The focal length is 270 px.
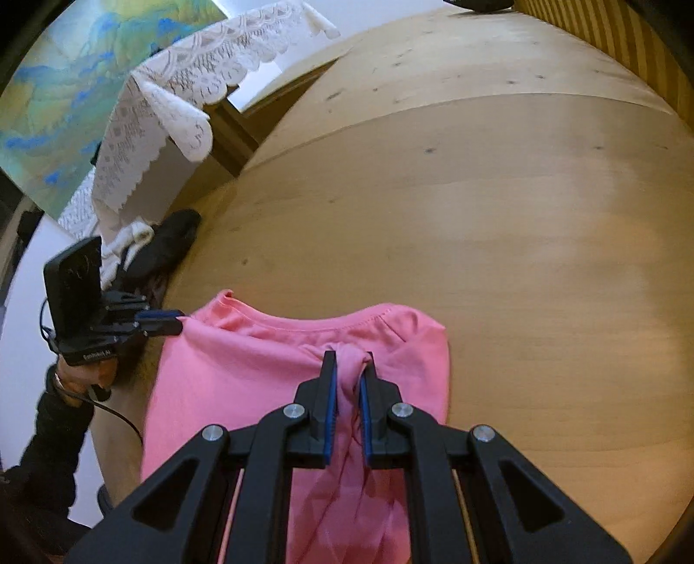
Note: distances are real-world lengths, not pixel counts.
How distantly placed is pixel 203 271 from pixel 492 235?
0.994ft

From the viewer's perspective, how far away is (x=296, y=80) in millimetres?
723

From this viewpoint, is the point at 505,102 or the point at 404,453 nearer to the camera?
the point at 404,453

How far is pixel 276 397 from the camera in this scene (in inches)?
5.71

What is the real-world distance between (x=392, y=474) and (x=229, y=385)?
124mm

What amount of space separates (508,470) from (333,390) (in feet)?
0.212

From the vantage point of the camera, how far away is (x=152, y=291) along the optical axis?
31.7 cm

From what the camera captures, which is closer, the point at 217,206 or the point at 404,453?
the point at 404,453

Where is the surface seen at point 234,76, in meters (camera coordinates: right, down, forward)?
(-0.211, -0.394, 0.347)

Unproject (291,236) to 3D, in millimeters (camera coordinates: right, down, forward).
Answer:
(-48, -44, 222)

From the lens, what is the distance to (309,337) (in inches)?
6.26

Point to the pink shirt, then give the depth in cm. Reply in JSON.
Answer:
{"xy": [243, 372], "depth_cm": 16.5}

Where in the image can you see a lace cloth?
[173,108]

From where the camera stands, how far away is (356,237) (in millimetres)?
180

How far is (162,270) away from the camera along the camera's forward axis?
0.331m

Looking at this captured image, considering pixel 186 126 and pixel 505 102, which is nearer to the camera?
pixel 505 102

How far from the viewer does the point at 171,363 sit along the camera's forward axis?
197 millimetres

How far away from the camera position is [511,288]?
11.2cm

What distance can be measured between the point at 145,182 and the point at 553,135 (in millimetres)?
1075
